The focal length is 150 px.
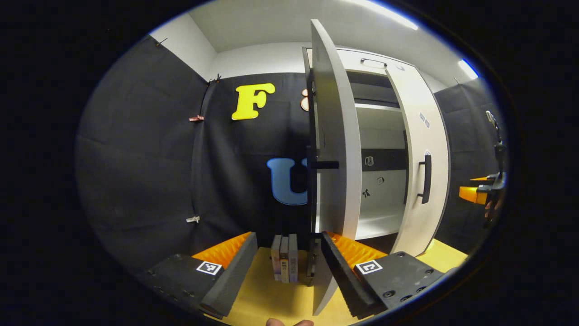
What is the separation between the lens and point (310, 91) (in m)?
0.38

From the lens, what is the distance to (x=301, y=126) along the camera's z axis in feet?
2.80

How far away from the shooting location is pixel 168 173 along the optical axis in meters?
0.58

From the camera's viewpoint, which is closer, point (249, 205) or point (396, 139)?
point (396, 139)

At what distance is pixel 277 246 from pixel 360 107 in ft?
2.13

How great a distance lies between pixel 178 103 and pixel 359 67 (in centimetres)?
94.0

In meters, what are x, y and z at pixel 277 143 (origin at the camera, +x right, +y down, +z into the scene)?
(-0.066, -0.146, 0.856)

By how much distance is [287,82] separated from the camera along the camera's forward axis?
0.87 meters

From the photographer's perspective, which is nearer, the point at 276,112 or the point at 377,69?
the point at 377,69

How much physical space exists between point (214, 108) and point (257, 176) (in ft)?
2.03

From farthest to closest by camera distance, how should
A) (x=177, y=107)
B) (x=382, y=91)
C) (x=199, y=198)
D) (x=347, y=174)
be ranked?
(x=199, y=198) → (x=177, y=107) → (x=382, y=91) → (x=347, y=174)

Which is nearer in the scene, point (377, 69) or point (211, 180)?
point (377, 69)

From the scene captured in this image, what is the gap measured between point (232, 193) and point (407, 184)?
1.01 metres

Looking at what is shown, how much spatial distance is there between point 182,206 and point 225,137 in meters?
0.56

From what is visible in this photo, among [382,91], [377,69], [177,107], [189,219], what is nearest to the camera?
[377,69]

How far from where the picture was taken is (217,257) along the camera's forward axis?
0.258ft

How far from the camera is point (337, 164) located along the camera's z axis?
15.1cm

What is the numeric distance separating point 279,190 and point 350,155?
29.91 inches

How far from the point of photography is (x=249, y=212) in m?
0.84

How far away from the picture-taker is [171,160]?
604mm

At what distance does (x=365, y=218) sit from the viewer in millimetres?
500

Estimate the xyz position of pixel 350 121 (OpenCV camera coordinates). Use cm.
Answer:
(5.7, -4.6, 12.1)

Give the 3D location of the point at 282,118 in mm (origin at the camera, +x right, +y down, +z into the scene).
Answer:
(-37, -324, 860)
